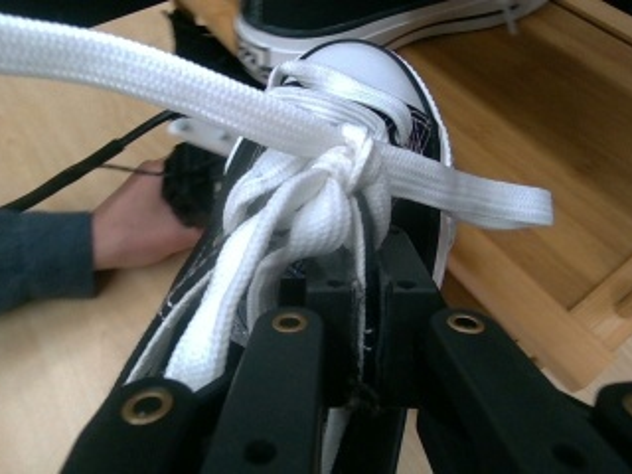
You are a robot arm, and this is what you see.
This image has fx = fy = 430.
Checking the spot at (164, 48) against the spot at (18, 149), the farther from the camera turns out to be the spot at (164, 48).
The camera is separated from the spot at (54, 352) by 14 inches.
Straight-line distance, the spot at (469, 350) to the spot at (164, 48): 24 inches.
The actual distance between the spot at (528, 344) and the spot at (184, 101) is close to 6 inches.
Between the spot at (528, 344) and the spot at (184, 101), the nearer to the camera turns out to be the spot at (184, 101).
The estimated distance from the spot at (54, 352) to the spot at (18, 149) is 10 inches.
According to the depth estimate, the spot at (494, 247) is 7 inches from the camera.
